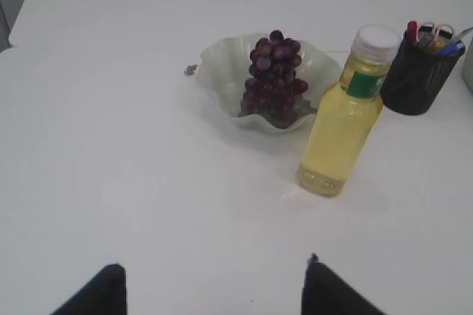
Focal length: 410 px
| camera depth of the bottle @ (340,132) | 43.3 cm |
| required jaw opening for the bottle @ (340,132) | 5.7 cm |
